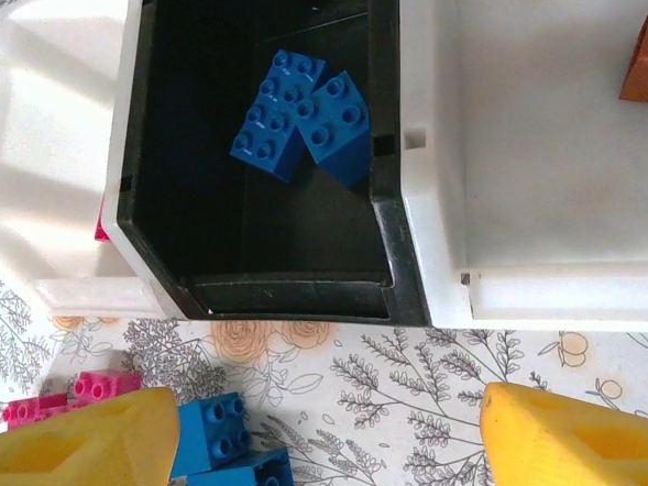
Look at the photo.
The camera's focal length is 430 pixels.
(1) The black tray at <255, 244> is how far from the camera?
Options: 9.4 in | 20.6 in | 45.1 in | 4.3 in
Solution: 9.4 in
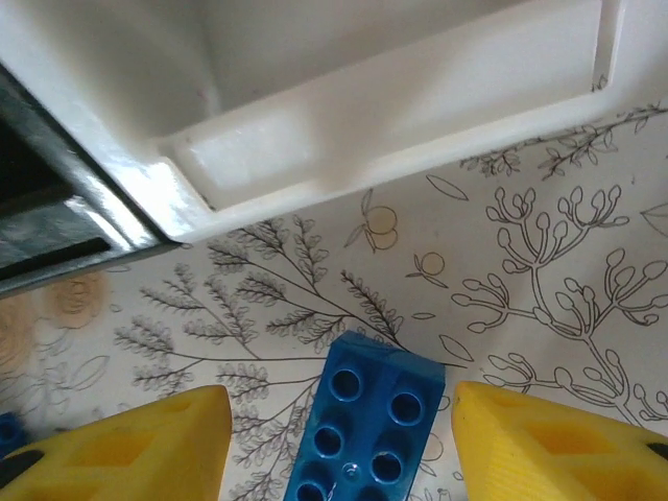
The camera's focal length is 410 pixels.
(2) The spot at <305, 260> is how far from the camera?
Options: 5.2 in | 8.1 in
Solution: 5.2 in
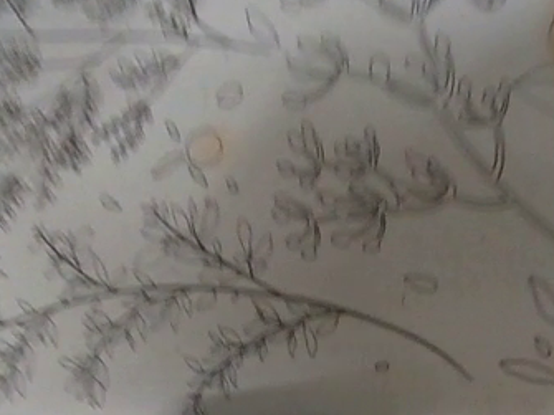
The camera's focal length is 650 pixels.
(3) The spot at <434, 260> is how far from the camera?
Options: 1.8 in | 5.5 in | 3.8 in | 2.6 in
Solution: 5.5 in
